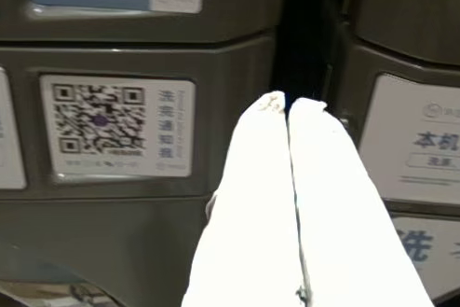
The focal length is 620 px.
Input: Not the length, the width: how wide is the square code sticker at (120, 120) in cm? Round it.
Output: approx. 10 centimeters
Input: what is distance of the square code sticker at (120, 120) to the camera
In cm, please. Round it.
Output: approx. 43 centimeters
